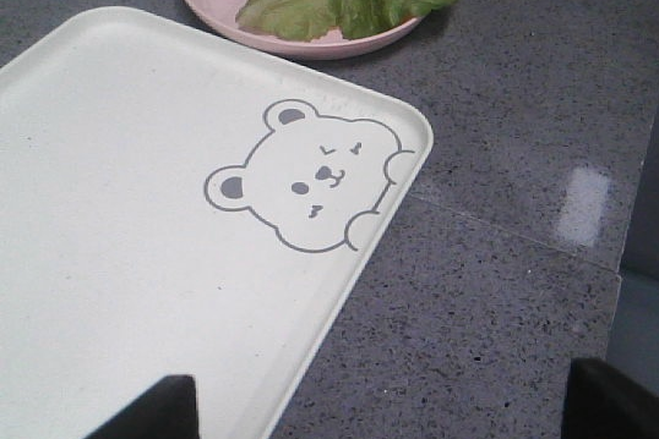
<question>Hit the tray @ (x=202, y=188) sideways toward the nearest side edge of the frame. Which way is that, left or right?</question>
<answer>left</answer>
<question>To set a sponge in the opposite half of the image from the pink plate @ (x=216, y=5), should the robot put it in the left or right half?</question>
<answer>right</answer>
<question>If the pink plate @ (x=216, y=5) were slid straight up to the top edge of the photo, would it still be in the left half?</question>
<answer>yes</answer>
